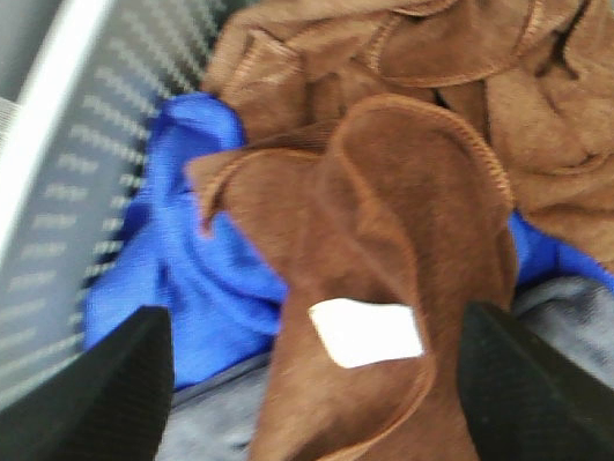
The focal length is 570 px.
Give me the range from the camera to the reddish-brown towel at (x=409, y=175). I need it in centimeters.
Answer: Estimated at 22.0 cm.
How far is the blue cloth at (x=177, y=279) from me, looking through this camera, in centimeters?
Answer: 24.3 cm.
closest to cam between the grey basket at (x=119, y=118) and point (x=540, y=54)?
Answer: The nearer one is the grey basket at (x=119, y=118).
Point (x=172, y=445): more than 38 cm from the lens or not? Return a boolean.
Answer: False
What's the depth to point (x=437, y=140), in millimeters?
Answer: Close to 227 mm.
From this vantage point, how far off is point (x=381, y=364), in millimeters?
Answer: 208 mm, roughly.
